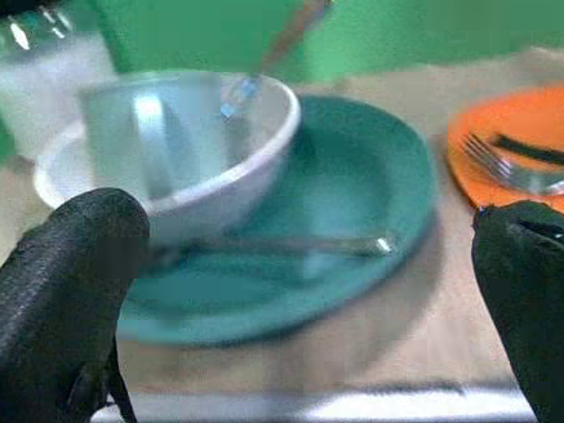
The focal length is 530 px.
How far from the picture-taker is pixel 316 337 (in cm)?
24.7

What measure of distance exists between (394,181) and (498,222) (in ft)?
0.676

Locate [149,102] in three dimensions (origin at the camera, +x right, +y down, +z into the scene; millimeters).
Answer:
(-60, -49, 232)

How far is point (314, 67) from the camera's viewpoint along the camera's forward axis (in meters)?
0.465

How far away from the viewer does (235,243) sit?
28.5 cm

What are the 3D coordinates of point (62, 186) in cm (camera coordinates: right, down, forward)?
(-12.2, -1.4, 28.7)

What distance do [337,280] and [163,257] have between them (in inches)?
3.67

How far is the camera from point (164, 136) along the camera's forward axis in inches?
9.28

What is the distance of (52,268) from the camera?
69 mm

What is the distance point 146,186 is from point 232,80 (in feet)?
0.400

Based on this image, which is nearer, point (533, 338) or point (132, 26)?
point (533, 338)

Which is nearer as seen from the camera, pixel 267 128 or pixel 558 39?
pixel 267 128

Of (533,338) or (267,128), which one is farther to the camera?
(267,128)

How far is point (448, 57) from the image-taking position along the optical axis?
0.448 m

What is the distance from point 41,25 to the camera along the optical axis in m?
0.381

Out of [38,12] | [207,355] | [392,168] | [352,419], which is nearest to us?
[352,419]

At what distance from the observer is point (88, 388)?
75 mm

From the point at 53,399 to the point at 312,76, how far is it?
1.421ft

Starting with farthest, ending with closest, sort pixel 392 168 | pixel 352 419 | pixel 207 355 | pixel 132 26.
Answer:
pixel 132 26
pixel 392 168
pixel 207 355
pixel 352 419

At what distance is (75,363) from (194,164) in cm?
18.4

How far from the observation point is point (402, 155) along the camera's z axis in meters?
0.302

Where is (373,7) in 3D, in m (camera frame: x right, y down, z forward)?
(0.076, -0.169, 0.426)
